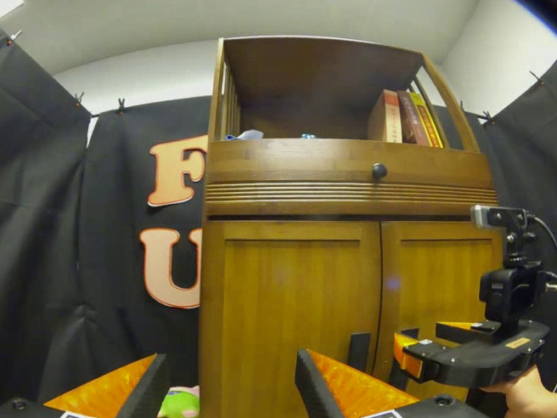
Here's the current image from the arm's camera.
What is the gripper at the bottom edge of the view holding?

Nothing, its fingers are open and empty.

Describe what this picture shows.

A tall wooden cabinet with books on its open upper shelf stands in front of black curtains with orange letters on them, with gripper fingers at the bottom and another gripper device held by a hand at the right.

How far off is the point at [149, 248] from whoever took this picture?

about 878 mm

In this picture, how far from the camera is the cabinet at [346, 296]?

about 379 mm

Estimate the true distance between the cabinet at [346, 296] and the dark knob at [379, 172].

about 225 mm

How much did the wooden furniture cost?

The photo can't show what it cost.

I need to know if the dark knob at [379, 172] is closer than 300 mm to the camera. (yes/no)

no

